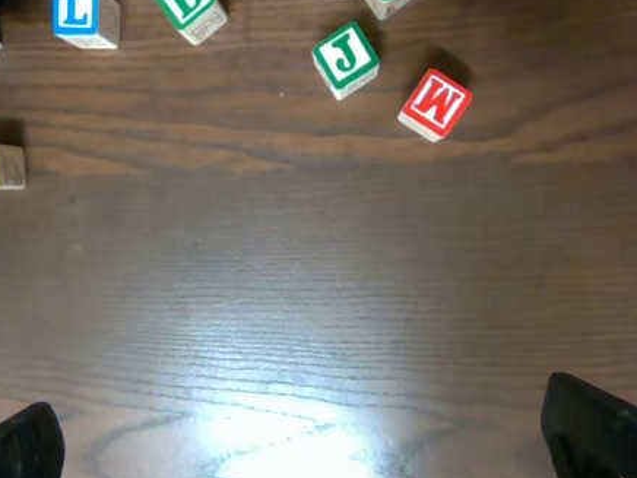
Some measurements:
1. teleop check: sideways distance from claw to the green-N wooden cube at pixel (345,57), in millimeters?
right: 34 mm
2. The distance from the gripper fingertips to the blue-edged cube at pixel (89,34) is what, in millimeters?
291 mm
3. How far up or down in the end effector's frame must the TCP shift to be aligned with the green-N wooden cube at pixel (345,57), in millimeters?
up: 60 mm
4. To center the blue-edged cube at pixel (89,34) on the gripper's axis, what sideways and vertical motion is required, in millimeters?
left: 124 mm, up: 73 mm
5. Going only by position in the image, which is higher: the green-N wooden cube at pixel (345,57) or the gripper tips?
the green-N wooden cube at pixel (345,57)
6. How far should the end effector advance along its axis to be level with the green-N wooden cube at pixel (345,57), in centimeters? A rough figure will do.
23 cm
